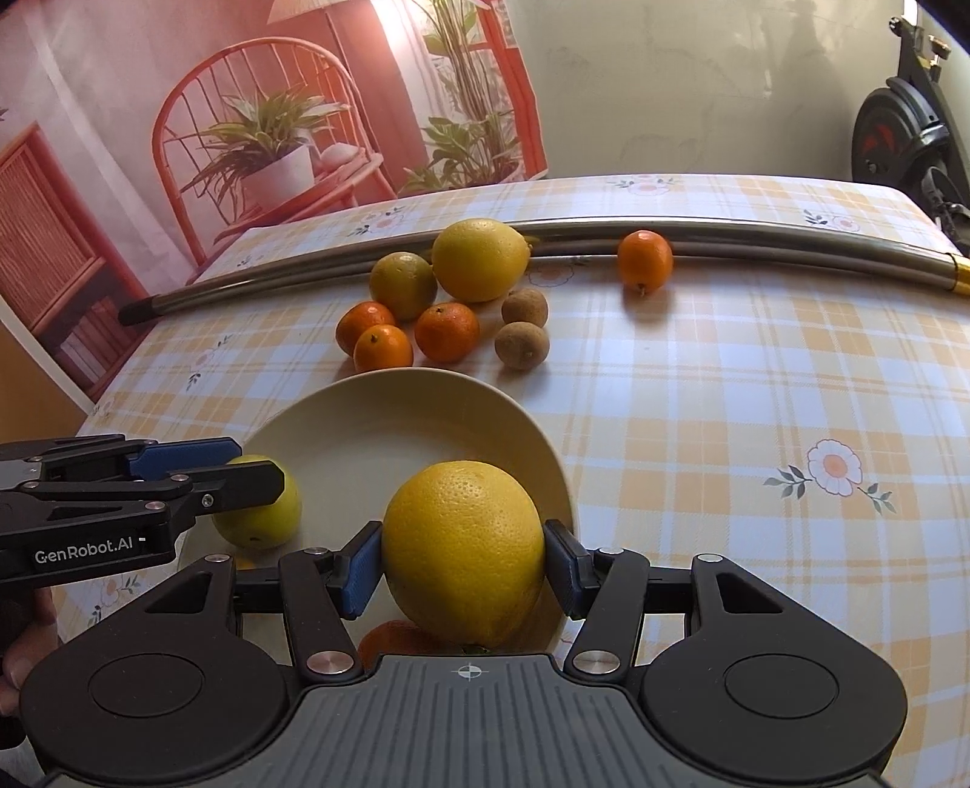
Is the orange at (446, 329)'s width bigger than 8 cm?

No.

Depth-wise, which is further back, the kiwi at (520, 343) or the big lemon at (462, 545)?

kiwi

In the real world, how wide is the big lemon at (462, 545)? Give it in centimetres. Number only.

4.3

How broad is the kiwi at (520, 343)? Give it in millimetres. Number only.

30

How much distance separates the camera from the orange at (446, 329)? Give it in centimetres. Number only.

25.6

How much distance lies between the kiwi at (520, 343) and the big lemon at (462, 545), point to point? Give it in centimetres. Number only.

15.1

